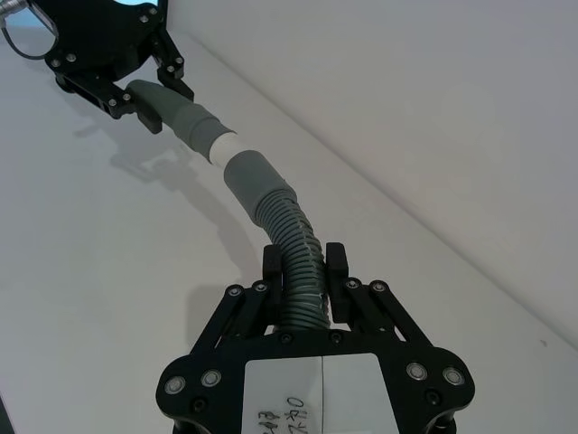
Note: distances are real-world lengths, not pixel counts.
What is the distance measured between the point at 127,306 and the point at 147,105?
17.9cm

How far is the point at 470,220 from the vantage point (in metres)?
0.448

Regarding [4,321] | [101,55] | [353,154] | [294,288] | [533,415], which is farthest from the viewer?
[353,154]

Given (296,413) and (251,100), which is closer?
(296,413)

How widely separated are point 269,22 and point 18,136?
0.372 metres

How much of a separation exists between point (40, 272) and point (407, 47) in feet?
1.468

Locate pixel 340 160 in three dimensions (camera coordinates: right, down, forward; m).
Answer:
(0.074, -0.085, 0.535)

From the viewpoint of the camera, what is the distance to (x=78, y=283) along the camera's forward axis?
319 millimetres

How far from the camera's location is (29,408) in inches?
9.96

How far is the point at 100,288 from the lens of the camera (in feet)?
1.052

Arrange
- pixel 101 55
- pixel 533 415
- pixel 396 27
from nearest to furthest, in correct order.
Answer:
pixel 101 55
pixel 533 415
pixel 396 27

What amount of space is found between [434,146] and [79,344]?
0.429 meters

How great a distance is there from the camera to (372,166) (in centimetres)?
52.0

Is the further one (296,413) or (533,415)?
(533,415)

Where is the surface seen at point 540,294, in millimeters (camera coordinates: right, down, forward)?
(302, 94, 425)

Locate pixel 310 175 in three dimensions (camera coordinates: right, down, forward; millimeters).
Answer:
(27, -57, 493)

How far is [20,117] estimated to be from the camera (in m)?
0.437

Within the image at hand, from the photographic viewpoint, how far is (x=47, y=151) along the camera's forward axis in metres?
0.412

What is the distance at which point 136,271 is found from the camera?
13.37 inches

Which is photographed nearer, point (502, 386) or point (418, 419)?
point (418, 419)

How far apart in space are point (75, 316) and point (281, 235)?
23.4cm

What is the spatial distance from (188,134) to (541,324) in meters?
0.456

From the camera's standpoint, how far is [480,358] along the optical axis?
37.1cm
